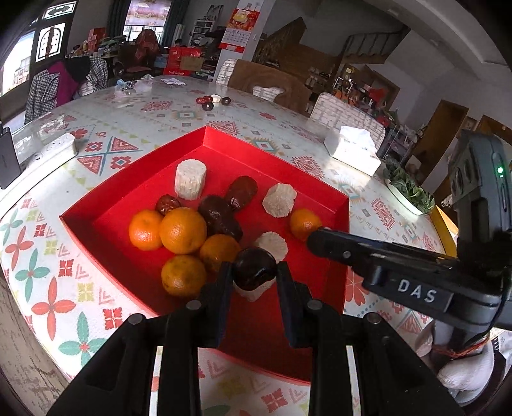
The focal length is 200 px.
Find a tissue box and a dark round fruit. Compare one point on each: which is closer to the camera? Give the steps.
Tissue box: at (351, 145), depth ≈ 40.5 cm
Dark round fruit: at (255, 266), depth ≈ 11.2 cm
Compare the depths: 11.2 < 40.5
Closer: dark round fruit
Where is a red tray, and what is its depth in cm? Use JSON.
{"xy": [96, 221], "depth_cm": 14.4}
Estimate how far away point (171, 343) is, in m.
0.052
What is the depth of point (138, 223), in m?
0.132
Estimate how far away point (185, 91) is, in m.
0.497
